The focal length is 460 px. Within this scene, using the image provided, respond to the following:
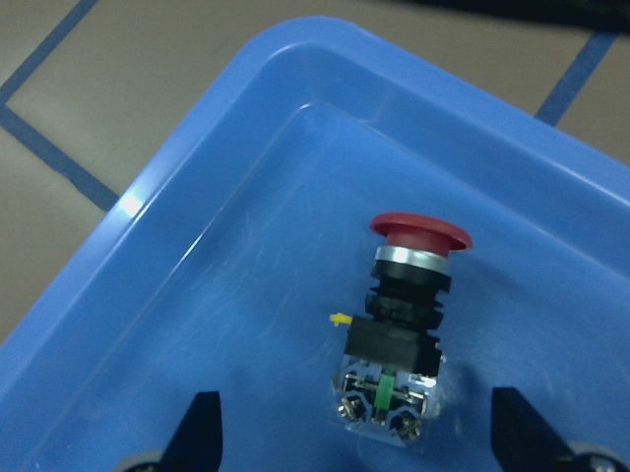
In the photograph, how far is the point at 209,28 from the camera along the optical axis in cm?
23.7

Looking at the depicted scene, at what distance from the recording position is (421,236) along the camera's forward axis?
0.496 feet

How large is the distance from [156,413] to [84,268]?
0.209 feet

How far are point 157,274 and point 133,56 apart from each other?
0.408ft

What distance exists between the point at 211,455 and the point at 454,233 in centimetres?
10.2

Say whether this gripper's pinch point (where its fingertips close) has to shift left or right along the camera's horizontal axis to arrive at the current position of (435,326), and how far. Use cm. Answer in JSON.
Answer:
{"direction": "right", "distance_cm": 2.7}

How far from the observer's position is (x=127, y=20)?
0.807 ft

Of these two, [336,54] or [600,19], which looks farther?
[600,19]

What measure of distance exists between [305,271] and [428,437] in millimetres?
77

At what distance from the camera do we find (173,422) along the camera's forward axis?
7.06 inches

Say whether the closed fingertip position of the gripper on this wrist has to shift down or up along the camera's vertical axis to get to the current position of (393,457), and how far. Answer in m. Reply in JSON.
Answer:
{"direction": "down", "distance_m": 0.022}

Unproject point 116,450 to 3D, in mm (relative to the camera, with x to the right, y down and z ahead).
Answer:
(-79, 84, 179)

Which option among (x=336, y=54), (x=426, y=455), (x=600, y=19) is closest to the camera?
(x=426, y=455)

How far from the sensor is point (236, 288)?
189 millimetres

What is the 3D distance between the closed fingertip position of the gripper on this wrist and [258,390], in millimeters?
40

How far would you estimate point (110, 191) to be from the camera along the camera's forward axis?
8.56 inches

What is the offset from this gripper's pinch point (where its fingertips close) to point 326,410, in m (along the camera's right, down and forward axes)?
(-0.009, 0.008, 0.013)

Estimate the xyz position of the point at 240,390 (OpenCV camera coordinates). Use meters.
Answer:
(-0.030, 0.060, 0.179)

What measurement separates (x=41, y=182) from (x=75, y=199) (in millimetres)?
22

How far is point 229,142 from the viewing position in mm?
189

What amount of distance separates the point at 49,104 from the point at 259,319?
6.43 inches

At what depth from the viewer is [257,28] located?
0.233 metres

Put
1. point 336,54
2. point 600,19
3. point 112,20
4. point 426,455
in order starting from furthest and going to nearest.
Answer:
point 112,20 > point 600,19 > point 336,54 > point 426,455

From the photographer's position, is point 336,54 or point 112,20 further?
point 112,20

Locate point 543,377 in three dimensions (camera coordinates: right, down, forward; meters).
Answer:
(0.080, 0.050, 0.162)

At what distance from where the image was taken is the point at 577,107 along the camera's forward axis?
0.652 ft

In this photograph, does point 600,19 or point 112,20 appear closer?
point 600,19
